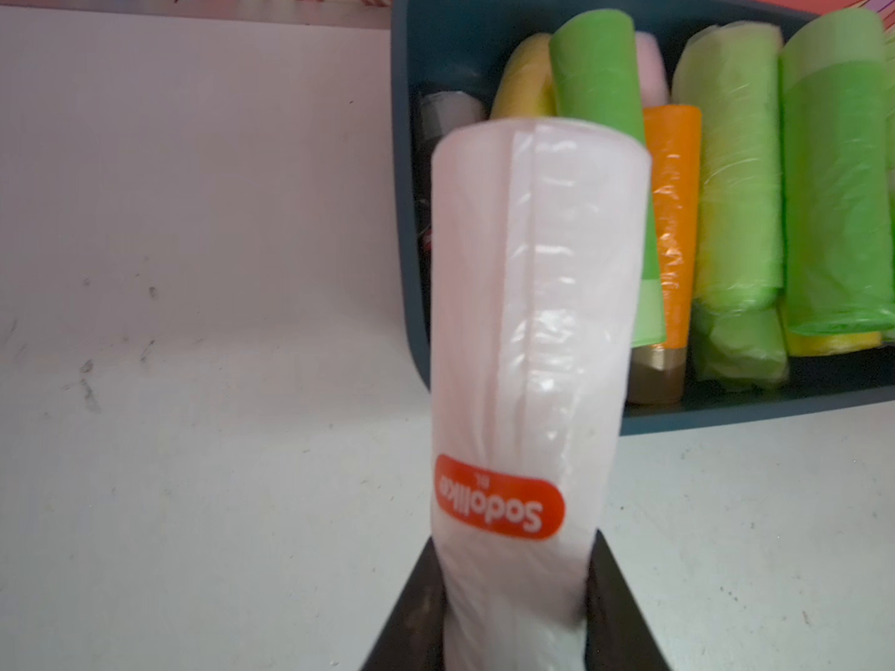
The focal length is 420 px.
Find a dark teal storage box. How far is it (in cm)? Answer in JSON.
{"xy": [472, 1], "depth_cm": 24.6}
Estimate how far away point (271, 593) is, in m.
0.202
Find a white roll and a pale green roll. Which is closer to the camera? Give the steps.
White roll: at (539, 183), depth ≈ 7.1 cm
Pale green roll: at (727, 71), depth ≈ 23.4 cm
Depths: 7.1 < 23.4
Closer to the camera: white roll
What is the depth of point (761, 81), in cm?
22.9
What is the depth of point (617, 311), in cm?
7.6
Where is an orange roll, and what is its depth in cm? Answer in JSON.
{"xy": [673, 121], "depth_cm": 21.8}
